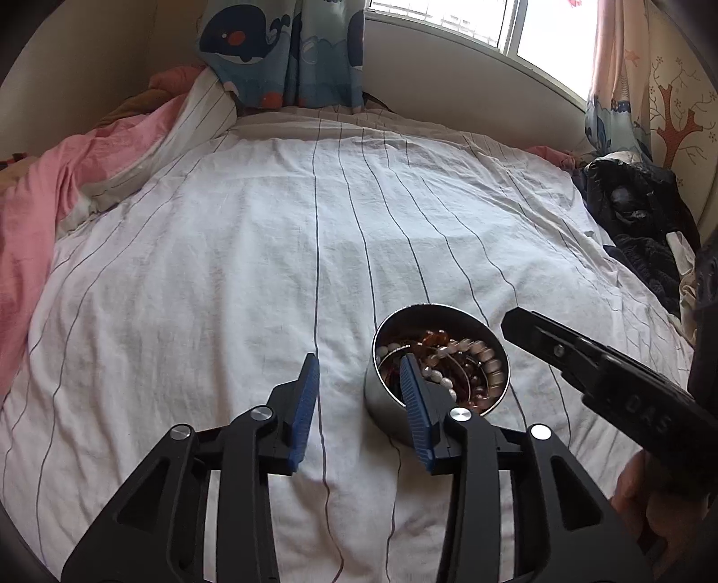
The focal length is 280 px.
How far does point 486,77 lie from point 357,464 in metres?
1.180

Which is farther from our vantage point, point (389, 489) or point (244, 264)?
point (244, 264)

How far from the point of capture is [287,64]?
0.567 meters

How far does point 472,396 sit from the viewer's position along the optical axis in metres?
0.155

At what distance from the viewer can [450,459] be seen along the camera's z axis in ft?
0.200

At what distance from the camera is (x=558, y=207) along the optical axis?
1.790ft

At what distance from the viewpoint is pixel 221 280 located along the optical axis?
0.215 meters

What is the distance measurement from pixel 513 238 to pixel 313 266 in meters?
0.347

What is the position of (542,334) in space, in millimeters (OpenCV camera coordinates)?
(89, 20, 110)

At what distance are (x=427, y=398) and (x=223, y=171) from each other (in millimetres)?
505

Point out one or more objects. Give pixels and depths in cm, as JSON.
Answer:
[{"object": "striped bed sheet", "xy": [269, 251], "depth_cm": 26.4}]

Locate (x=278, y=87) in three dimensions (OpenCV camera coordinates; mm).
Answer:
(-224, -585, 609)

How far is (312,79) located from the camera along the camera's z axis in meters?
0.633

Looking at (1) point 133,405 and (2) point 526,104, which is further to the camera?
(2) point 526,104

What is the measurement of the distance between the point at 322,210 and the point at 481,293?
22.9 centimetres

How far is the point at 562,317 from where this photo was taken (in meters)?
0.255

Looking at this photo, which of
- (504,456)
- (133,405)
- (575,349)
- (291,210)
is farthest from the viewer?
(291,210)

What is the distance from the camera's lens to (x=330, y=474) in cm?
13.1
